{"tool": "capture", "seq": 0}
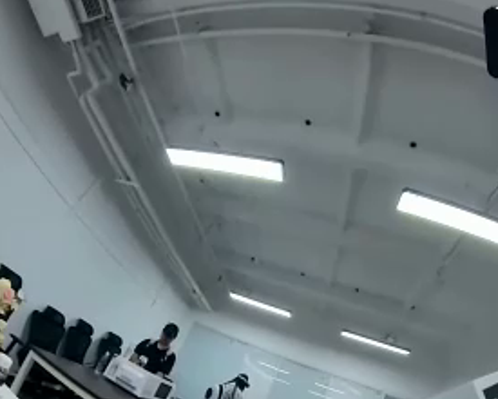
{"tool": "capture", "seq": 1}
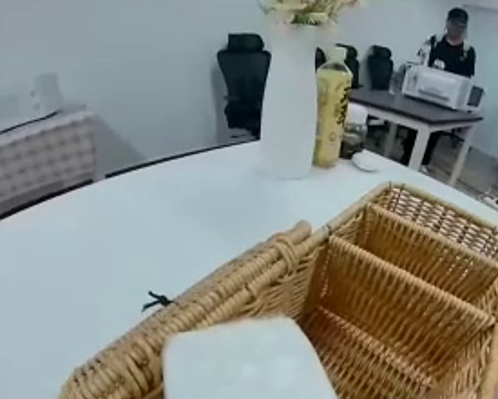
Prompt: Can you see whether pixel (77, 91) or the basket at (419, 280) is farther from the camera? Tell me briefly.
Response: Pixel (77, 91), I'd say.

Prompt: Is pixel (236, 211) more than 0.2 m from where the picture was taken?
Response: Yes.

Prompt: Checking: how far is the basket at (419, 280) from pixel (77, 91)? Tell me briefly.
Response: Close to 2.50 m.

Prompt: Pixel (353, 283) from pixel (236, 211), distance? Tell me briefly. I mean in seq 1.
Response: Around 0.23 m.

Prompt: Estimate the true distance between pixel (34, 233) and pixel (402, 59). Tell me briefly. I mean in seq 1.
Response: Roughly 4.63 m.

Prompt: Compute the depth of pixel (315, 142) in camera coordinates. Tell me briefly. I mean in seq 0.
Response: Roughly 2.89 m.

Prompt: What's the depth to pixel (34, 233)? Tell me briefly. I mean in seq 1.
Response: About 0.35 m.

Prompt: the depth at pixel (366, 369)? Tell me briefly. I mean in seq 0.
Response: Around 4.27 m.

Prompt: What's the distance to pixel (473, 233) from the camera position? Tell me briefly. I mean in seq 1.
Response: Roughly 0.20 m.

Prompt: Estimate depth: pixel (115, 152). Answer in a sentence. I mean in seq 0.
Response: The depth is 2.97 m.

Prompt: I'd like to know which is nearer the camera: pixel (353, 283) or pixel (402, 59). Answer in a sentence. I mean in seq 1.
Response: Pixel (353, 283) is closer.

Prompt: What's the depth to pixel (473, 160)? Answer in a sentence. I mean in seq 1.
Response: Pixel (473, 160) sits about 3.37 m away.

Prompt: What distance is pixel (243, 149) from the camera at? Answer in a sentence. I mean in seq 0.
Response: Pixel (243, 149) sits about 3.41 m away.

